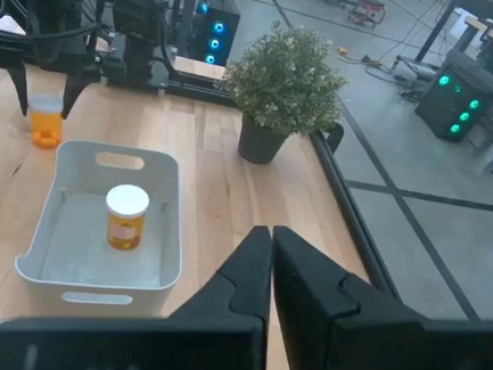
Rotate the picture 90 degrees anticlockwise: which edge, bottom or top, is the basket at (109, 294) now closer to?
Bottom.

To centre the basket at (109, 294) in the frame, would a left or right pan of the camera help?
Left.

